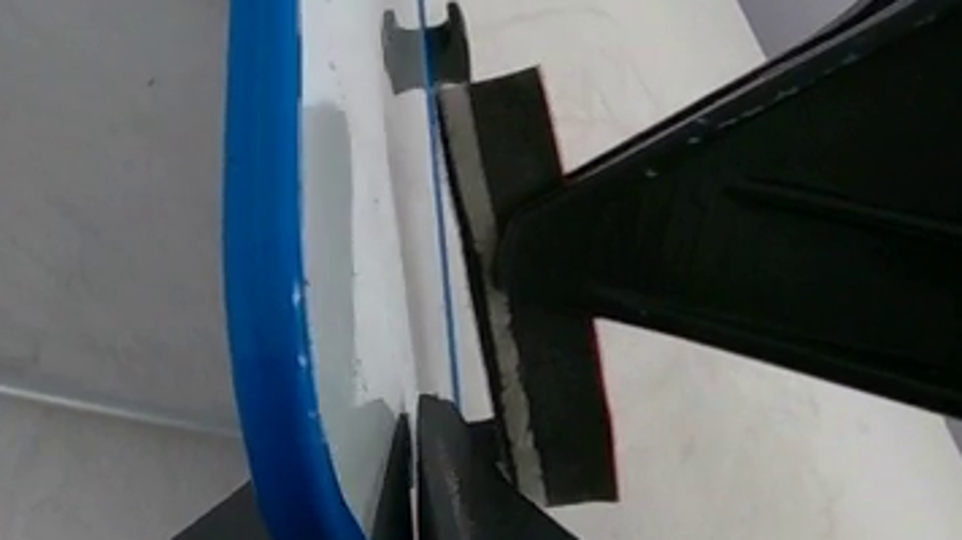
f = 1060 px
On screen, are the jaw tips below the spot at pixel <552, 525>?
nope
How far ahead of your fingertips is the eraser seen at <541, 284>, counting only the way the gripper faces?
about 0.017 meters
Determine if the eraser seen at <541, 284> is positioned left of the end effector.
nope
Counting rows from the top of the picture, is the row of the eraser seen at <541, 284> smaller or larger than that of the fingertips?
smaller
